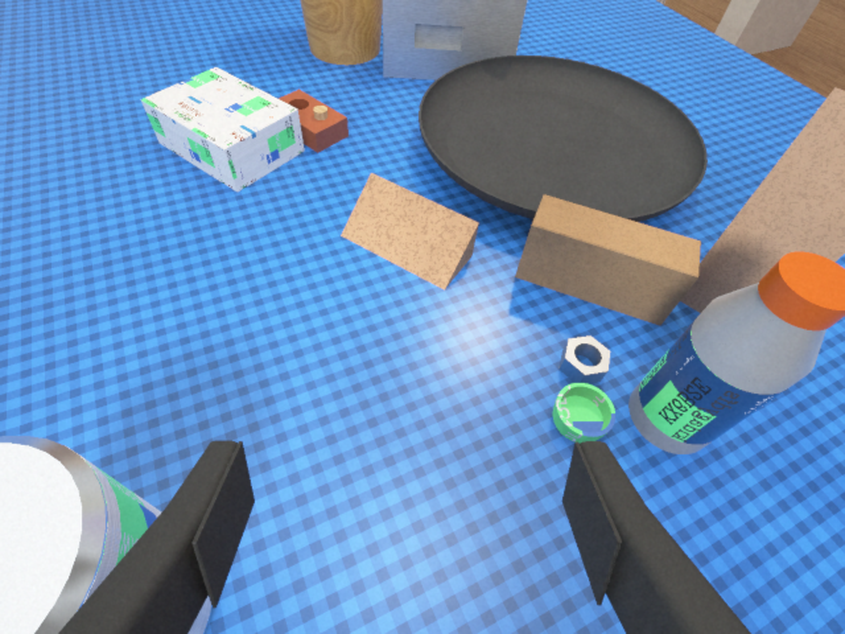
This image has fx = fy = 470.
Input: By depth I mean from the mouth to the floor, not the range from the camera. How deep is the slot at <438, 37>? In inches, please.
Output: 0.5 inches.
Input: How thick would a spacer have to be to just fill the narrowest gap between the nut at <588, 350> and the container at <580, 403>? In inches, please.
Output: 0.2 inches.
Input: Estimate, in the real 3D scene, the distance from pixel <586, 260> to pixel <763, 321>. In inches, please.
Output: 4.8 inches.
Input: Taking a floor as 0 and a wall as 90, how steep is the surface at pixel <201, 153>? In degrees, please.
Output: 90°.
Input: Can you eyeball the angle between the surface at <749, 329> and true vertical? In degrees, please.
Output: 24°.
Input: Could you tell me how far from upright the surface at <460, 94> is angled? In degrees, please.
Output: 59°.
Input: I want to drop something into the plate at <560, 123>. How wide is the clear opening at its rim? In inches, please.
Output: 9.5 inches.
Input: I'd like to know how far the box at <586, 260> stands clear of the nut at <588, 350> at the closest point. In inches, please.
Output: 1.5 inches.
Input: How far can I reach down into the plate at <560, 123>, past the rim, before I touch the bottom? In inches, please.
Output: 0.9 inches.
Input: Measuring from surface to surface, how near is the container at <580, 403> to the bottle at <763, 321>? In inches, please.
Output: 0.6 inches.
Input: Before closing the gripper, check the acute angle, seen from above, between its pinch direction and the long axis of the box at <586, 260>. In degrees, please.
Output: 23°.
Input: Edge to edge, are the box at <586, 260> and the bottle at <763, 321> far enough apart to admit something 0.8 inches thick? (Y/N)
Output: Y.
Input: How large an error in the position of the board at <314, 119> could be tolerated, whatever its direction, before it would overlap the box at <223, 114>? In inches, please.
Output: 0.3 inches.
